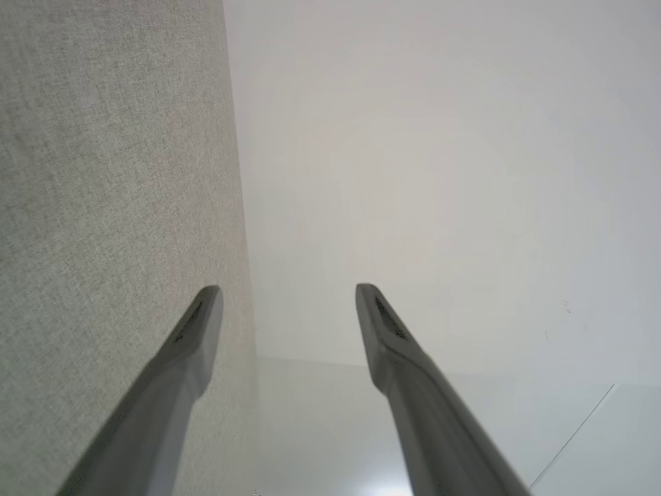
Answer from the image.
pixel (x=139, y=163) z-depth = 171 mm
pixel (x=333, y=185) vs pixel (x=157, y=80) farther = pixel (x=333, y=185)
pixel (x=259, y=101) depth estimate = 511 mm
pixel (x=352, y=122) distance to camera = 524 mm
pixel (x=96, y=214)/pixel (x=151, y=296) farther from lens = pixel (x=151, y=296)
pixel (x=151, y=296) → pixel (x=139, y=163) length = 77 mm
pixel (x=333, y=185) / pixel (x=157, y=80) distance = 413 mm
